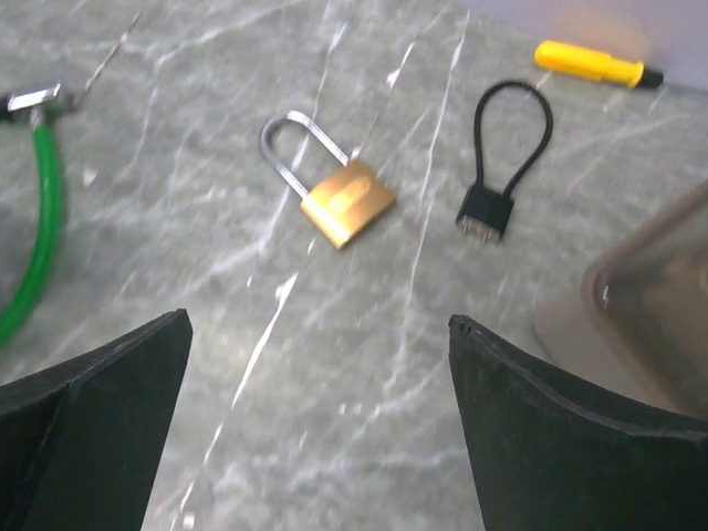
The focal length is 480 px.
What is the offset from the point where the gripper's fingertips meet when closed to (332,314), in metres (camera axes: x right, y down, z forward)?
(-0.004, 0.017, 0.194)

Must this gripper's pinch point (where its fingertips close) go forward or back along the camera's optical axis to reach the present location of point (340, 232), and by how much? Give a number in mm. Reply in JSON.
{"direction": "forward", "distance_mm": 194}

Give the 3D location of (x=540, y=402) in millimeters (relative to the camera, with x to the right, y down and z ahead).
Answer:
(32, 23, 83)

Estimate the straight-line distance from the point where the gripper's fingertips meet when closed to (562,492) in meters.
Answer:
0.087

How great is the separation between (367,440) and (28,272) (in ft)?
0.881

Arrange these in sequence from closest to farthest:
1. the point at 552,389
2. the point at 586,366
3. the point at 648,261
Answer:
the point at 552,389 < the point at 648,261 < the point at 586,366

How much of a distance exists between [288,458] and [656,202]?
13.06 inches

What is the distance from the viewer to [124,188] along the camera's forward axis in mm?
359

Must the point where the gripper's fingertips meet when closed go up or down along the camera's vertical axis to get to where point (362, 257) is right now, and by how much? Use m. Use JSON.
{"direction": "up", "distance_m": 0.024}

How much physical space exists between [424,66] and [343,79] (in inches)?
2.66

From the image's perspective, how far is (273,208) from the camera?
0.360 metres

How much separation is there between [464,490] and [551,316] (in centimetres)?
12.7

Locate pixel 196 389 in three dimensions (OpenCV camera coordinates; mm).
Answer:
(-109, 86, 326)

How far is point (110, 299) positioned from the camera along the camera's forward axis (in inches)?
13.32

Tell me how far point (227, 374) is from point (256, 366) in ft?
0.067

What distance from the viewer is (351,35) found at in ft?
1.315

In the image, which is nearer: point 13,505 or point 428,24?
point 13,505

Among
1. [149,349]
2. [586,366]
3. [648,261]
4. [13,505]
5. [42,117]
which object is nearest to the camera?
[13,505]

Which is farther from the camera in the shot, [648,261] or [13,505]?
[648,261]

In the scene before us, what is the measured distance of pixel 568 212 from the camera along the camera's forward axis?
36.9 centimetres

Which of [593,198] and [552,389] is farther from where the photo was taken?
[593,198]

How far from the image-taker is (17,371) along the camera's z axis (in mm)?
323

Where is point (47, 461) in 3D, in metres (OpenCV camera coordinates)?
(-0.050, 0.032, 0.075)

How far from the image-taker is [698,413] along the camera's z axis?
22.8 centimetres

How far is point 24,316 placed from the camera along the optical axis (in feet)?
1.089

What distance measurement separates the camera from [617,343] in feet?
0.765

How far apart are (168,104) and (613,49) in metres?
0.364
